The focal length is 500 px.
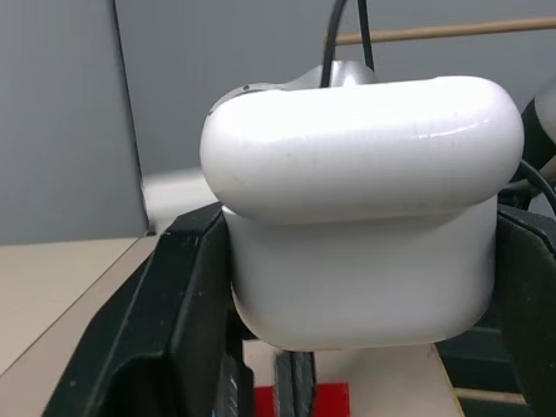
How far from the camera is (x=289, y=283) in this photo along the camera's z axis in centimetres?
9.0

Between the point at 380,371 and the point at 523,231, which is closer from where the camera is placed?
the point at 523,231

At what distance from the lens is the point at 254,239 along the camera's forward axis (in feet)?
0.293

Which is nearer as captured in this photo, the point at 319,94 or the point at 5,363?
the point at 319,94

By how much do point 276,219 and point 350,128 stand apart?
0.062ft

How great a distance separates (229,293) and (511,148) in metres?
0.057

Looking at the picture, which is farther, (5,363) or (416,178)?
(5,363)

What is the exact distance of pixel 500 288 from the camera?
90 millimetres

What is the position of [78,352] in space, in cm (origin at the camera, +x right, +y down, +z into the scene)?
(-2.5, 1.8, 6.5)

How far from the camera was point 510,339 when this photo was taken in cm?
8.4

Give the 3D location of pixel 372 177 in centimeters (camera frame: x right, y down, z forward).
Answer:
(1.4, -0.5, 7.4)

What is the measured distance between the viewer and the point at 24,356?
456 millimetres

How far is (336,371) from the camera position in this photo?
0.366 m

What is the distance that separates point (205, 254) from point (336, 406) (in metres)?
0.259

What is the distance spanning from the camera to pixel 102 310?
0.069 meters

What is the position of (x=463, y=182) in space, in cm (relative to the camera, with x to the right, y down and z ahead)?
(2.8, -0.4, 7.4)

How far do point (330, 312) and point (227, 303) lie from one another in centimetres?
2.0

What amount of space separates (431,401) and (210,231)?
28.8cm

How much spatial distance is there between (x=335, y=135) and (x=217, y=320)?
38mm

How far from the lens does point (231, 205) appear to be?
3.20 inches

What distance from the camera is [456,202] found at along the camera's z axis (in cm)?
7.7
